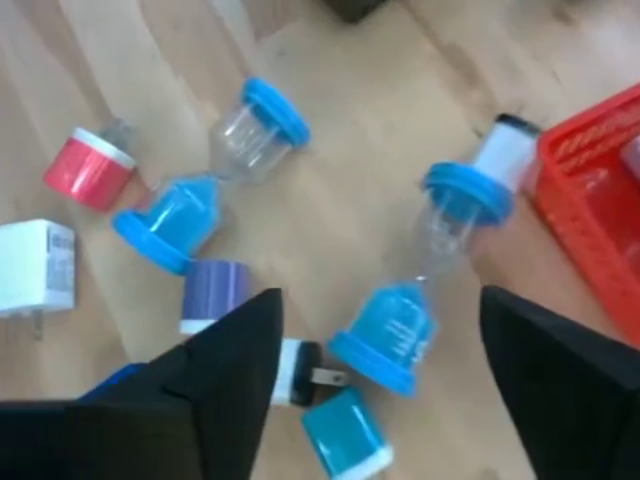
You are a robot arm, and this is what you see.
<question>If only the purple block at (214, 288) can move, must it move right to line up with the gripper?
a: No
b: Yes</question>
<answer>b</answer>
<question>Give the sideways direction in the photo in which the white plug block at (18, 267) must be moved to align with the gripper.
a: right
b: left</question>
<answer>a</answer>
